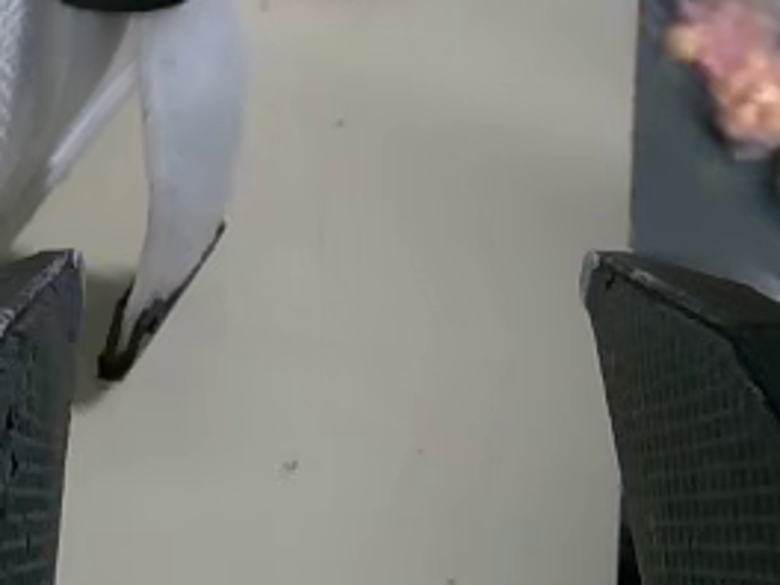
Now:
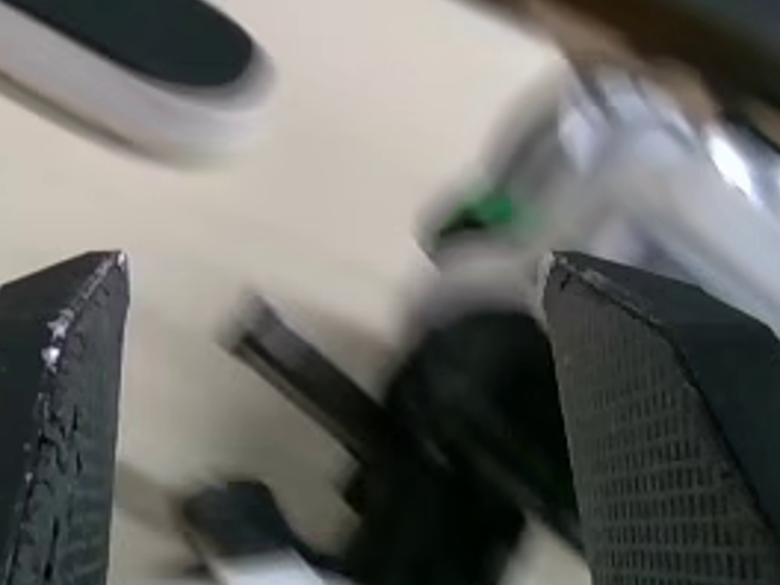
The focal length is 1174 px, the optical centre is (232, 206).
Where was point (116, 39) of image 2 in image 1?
out of view
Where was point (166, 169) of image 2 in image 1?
out of view
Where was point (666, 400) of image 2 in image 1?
on the gripper
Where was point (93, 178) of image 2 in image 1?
out of view
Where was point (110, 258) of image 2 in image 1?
on the gripper
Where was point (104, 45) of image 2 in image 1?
out of view
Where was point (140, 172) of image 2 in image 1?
out of view
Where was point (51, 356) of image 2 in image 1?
on the gripper
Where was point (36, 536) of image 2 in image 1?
on the gripper
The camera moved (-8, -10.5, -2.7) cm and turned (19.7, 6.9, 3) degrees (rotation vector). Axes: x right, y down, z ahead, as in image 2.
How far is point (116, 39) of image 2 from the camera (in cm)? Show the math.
Match in image 1: out of view, so can't triangulate
Estimated depth ≈ 39.5 cm
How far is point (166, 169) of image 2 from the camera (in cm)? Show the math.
Match in image 1: out of view, so can't triangulate
Estimated depth ≈ 39.7 cm
